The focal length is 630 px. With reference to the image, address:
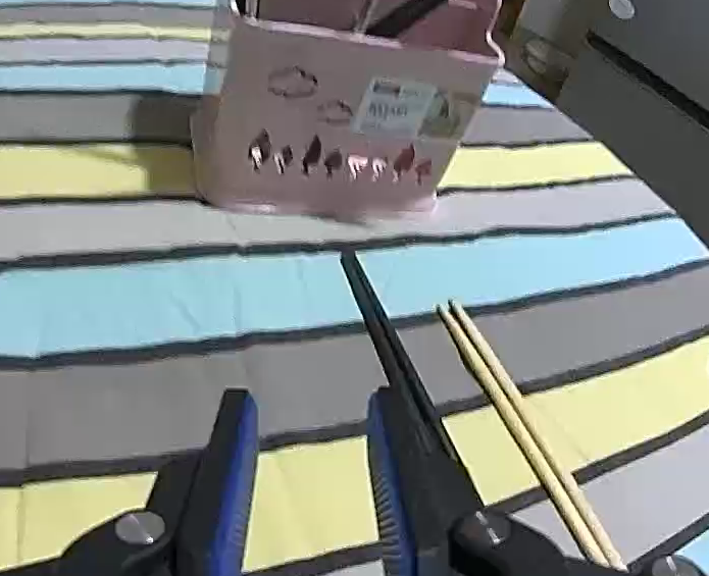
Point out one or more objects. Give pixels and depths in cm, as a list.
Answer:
- pink utensil holder [349, 97]: 30.4 cm

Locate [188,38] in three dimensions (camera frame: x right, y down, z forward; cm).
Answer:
(-13.3, -20.1, 46.5)

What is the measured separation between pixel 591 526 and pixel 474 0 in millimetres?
284

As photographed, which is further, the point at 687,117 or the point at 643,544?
the point at 687,117

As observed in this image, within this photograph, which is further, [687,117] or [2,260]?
[687,117]

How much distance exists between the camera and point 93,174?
0.315 meters

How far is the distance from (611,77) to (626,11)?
0.485 ft

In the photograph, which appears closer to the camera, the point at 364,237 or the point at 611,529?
the point at 611,529

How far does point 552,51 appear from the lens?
9.288 feet

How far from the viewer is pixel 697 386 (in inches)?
13.09

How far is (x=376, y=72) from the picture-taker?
296mm

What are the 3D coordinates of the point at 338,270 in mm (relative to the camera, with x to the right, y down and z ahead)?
(-8, -9, 316)

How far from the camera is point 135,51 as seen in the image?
0.426 m

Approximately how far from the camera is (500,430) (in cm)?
27.4

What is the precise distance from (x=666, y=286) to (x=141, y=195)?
0.337 meters

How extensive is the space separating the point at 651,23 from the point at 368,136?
3.544ft

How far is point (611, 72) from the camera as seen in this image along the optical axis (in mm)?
1196

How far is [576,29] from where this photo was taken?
2.840 metres
